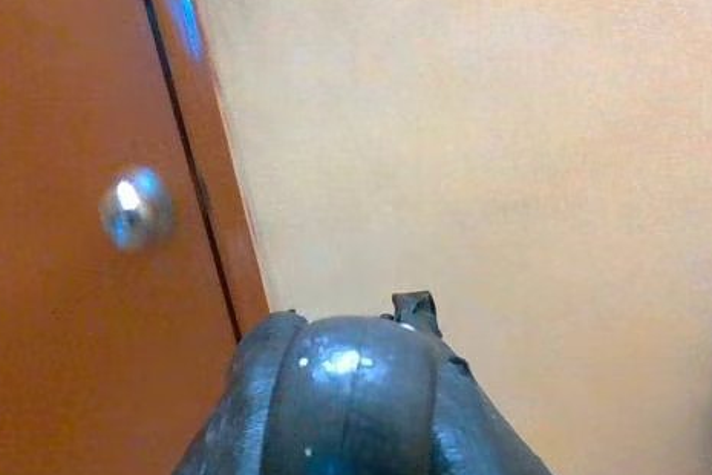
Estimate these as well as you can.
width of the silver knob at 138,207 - 2.5 inches
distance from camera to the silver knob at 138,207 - 22.2 inches
